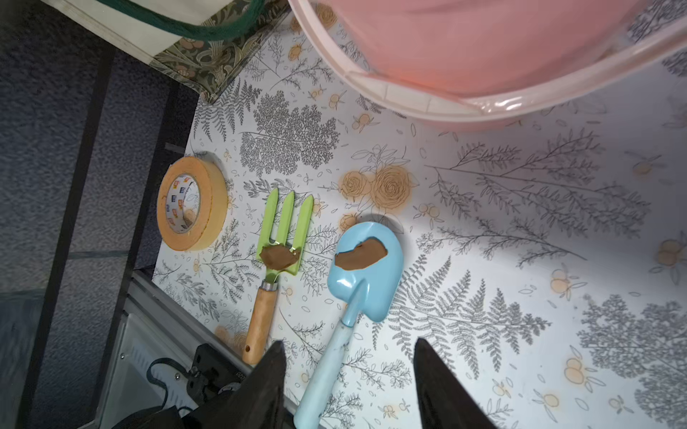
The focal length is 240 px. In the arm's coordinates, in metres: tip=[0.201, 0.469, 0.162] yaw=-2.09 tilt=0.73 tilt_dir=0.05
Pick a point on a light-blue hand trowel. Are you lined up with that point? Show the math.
Light-blue hand trowel: at (366, 276)
Going straight down, the gripper lands at: (415, 294)
Gap right in the picture ≈ -0.046 m
Gap up in the picture ≈ 0.014 m
Picture right, in the arm's axes = (cos(yaw), sin(yaw)) = (cos(-2.09), sin(-2.09)) = (-0.496, -0.868)
Picture up, in the arm's axes = (-sin(yaw), cos(yaw)) = (0.868, -0.496)
Move = gap right × picture right + gap up × picture up = -0.046 × (-0.496, -0.868) + 0.014 × (0.868, -0.496) = (0.035, 0.033) m
Target = tip + move = (0.201, 0.469) + (0.035, 0.033) = (0.236, 0.502) m
Distance to move = √(0.035² + 0.033²) = 0.048 m
Lined up (within 0.02 m)? 0.048 ≥ 0.02, so no
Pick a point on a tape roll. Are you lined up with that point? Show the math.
Tape roll: at (191, 204)
Going straight down, the gripper lands at: (415, 294)
Gap right in the picture ≈ -0.324 m
Gap up in the picture ≈ 0.099 m
Picture right, in the arm's axes = (cos(yaw), sin(yaw)) = (cos(-2.09), sin(-2.09)) = (-0.496, -0.868)
Picture up, in the arm's axes = (-sin(yaw), cos(yaw)) = (0.868, -0.496)
Move = gap right × picture right + gap up × picture up = -0.324 × (-0.496, -0.868) + 0.099 × (0.868, -0.496) = (0.247, 0.232) m
Target = tip + move = (0.201, 0.469) + (0.247, 0.232) = (0.448, 0.701) m
Distance to move = √(0.247² + 0.232²) = 0.339 m
Lined up (within 0.02 m)? 0.339 ≥ 0.02, so no
